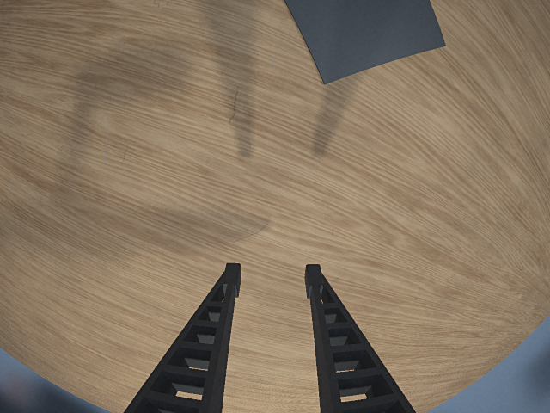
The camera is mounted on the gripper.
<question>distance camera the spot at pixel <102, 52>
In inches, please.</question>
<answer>4.1 inches</answer>
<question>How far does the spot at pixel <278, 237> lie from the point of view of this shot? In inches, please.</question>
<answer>6.5 inches</answer>
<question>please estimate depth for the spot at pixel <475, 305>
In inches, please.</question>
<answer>8.9 inches</answer>
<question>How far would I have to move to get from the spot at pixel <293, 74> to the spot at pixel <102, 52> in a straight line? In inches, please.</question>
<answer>4.4 inches</answer>
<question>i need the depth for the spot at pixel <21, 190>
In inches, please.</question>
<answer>5.5 inches</answer>
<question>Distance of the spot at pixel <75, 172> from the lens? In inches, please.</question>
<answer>5.4 inches</answer>
